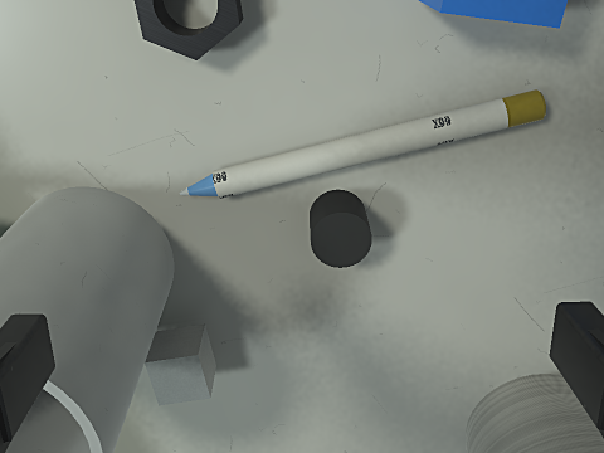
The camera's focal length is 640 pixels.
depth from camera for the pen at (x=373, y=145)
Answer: Around 23.2 centimeters.
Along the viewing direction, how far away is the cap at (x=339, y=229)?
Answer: Around 23.3 centimeters.
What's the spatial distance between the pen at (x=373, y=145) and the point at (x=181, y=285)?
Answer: Around 9.9 centimeters.
